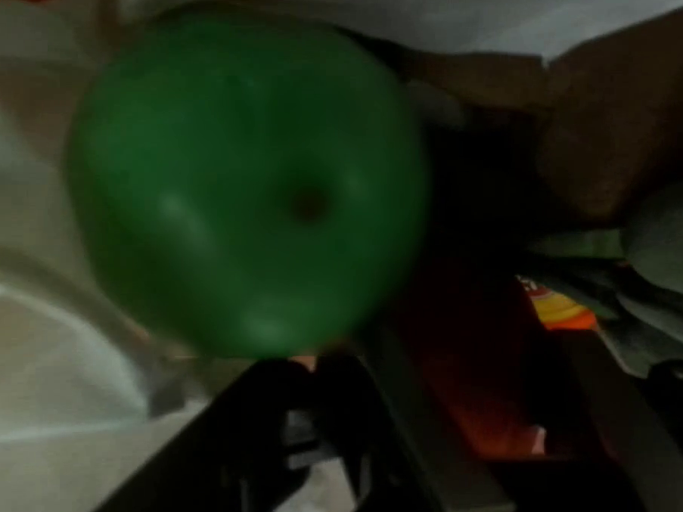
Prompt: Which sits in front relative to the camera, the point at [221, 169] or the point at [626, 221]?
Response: the point at [221, 169]

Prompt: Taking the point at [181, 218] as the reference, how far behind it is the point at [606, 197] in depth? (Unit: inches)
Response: 1.8 inches

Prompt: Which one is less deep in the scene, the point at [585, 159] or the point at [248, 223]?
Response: the point at [248, 223]

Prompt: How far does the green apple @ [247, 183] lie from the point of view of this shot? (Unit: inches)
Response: 4.1 inches

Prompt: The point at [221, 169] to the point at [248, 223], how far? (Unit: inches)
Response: 0.4 inches

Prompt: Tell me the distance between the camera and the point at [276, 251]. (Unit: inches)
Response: 4.2 inches

